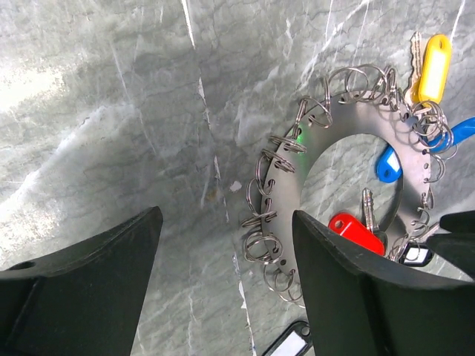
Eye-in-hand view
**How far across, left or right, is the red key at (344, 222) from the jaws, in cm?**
Right 8.0 cm

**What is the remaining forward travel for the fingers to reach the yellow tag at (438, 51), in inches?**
4.4 in

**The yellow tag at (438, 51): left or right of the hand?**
Right

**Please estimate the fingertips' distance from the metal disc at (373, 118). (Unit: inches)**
4.7 in

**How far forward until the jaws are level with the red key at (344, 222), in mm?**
25 mm

